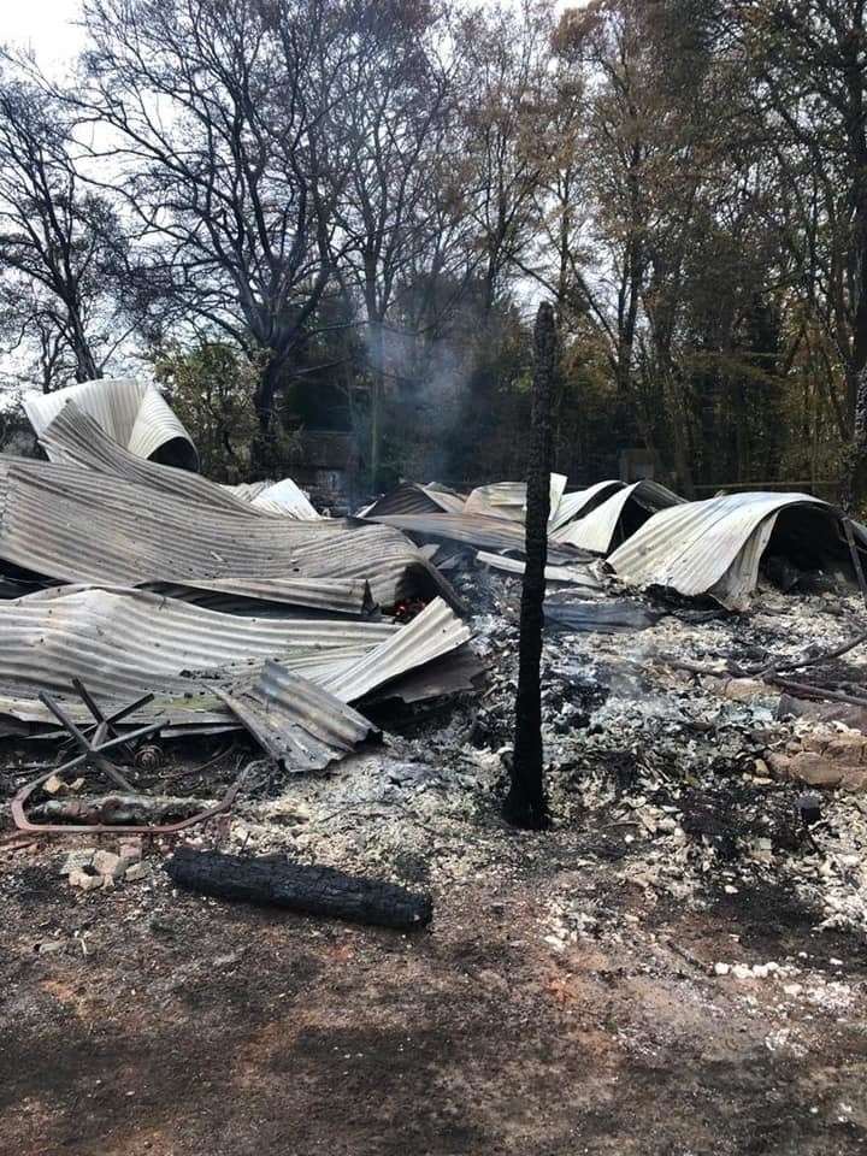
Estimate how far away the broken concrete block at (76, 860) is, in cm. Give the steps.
Edges: (61, 868), (94, 868)
Physical span ≈ 11.8 cm
Apparent span = 94 - 61 = 33 px
Focal length ≈ 810 px
Depth = focal length · physical span / apparent span = 810 · 11.8 / 33 = 289.6 cm
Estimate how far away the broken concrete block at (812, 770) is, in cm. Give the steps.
Edges: (788, 761), (841, 780)
Physical span ≈ 23.5 cm
Apparent span = √((841 - 788)² + (780 - 761)²) = 56 px
Depth = focal length · physical span / apparent span = 810 · 23.5 / 56 = 339.9 cm
